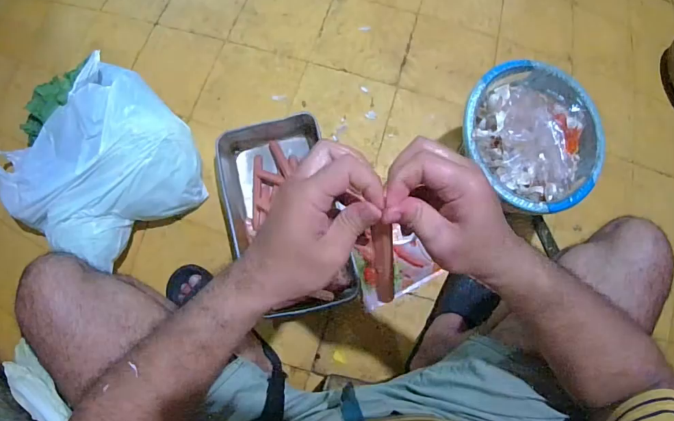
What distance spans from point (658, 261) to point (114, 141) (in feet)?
2.637

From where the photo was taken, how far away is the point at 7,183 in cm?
67.9

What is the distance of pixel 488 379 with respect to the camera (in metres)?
0.416

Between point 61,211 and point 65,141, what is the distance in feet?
0.430

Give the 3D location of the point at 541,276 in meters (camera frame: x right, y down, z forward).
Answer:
(0.163, 0.059, 0.314)

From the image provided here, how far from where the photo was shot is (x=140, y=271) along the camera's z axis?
0.771 meters

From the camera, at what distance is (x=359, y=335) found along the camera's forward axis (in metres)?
0.768

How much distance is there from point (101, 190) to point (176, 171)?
143 millimetres

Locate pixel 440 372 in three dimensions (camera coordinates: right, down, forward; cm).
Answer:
(12.5, 20.6, 49.1)

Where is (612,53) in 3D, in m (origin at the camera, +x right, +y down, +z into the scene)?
(0.695, -0.358, 0.843)

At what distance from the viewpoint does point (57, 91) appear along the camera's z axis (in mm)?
720

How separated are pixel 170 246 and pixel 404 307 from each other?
45.8 centimetres

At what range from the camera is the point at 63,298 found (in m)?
0.332

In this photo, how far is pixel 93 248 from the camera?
0.674m

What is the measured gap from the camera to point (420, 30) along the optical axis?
0.866 metres

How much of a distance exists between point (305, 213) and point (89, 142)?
1.902 ft

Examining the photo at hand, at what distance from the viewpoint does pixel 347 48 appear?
2.813ft
